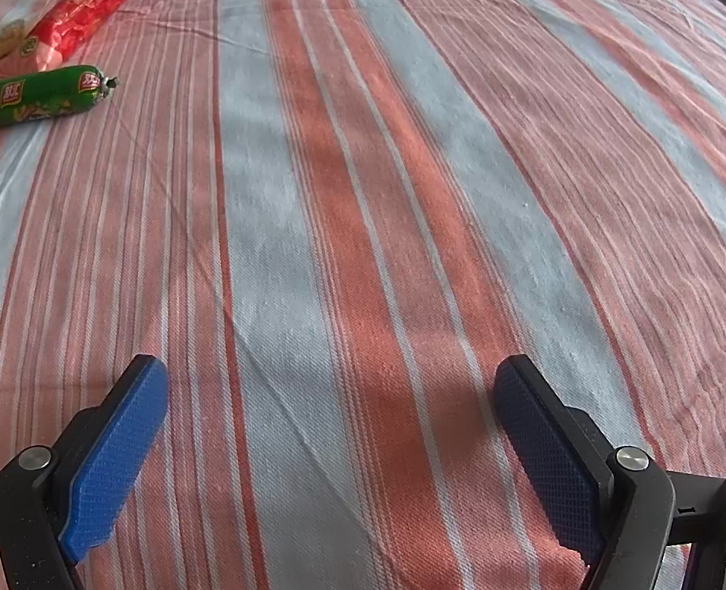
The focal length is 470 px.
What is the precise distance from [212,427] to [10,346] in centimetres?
7.7

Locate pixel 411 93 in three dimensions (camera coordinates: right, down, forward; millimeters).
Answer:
(22, -87, 192)

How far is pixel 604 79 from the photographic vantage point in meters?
0.211

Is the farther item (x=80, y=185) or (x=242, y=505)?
(x=80, y=185)

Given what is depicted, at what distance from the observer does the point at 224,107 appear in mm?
183

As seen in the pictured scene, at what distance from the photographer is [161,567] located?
9.6 cm

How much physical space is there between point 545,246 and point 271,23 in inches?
7.41

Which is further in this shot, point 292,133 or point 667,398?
point 292,133

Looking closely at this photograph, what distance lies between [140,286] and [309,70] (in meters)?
0.128

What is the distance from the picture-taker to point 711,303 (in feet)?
0.463

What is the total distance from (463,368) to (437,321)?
0.053ft

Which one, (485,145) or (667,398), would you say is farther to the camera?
(485,145)

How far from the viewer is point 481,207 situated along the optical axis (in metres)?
0.159

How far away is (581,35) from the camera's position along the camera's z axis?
9.31 inches

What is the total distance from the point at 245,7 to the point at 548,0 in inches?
8.18

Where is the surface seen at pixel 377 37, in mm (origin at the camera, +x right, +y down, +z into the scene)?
(9, -133, 217)

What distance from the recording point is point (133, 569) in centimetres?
9.4

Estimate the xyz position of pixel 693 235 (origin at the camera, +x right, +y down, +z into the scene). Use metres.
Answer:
(0.137, -0.019, 0.158)

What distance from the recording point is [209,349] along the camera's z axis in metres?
0.127

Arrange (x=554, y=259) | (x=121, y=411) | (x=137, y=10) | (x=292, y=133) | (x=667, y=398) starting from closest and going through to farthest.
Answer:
1. (x=121, y=411)
2. (x=667, y=398)
3. (x=554, y=259)
4. (x=292, y=133)
5. (x=137, y=10)

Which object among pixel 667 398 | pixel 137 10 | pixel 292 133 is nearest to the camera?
pixel 667 398

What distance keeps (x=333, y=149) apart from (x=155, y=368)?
0.345ft

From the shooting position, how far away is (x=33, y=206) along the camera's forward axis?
152 millimetres
